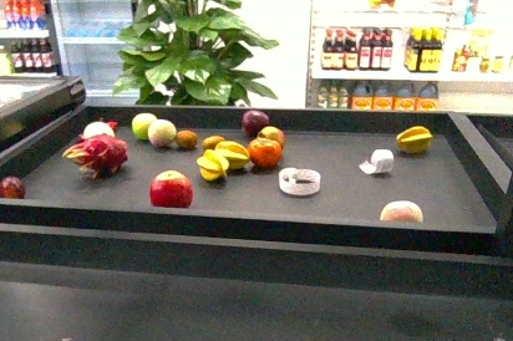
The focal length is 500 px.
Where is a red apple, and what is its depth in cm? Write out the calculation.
Location: (171, 187)
Opposite edges: (150, 189), (192, 189)
Size in pixels = 192 - 150 = 42 px
Actual size ≈ 9.1 cm
Distance = focal length × actual size / size in pixels = 500 × 9.1 / 42 = 108.3 cm
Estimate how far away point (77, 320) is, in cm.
77.2
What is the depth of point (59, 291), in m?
0.839
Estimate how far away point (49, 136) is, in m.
1.361
